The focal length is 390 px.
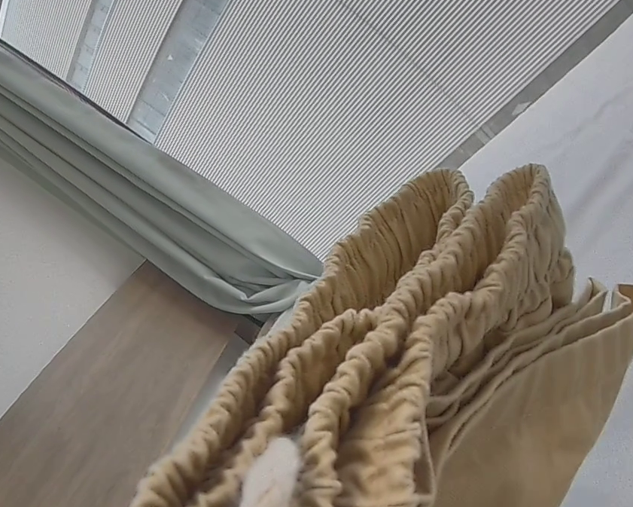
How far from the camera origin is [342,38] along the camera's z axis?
3.269 ft

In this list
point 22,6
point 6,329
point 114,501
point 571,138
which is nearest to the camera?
point 571,138

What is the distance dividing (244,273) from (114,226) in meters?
0.463

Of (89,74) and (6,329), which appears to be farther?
(89,74)

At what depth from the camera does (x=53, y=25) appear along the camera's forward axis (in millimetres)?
1066

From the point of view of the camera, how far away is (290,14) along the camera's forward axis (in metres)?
0.987

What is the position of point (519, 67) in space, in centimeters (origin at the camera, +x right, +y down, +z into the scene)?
(52.1, -47.5, 93.9)

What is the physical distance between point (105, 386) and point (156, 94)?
2.941 feet

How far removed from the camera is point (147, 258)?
1.246 m

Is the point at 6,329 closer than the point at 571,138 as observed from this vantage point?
No

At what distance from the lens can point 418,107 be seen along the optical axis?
3.426 ft

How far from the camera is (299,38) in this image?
101.5 cm

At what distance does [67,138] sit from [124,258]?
1.450 feet

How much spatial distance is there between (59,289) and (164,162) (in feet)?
1.661

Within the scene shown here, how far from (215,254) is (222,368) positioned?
35.6 centimetres

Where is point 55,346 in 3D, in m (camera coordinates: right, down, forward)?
(-0.708, 0.237, 0.891)

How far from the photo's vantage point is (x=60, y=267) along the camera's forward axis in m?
1.065

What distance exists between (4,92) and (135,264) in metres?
0.762

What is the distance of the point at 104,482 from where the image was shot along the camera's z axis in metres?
0.728

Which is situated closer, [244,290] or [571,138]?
[571,138]

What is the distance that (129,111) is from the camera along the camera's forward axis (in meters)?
1.182

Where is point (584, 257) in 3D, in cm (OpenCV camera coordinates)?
(30.8, -0.6, 42.0)

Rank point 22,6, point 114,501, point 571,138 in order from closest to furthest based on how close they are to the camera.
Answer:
point 571,138
point 114,501
point 22,6
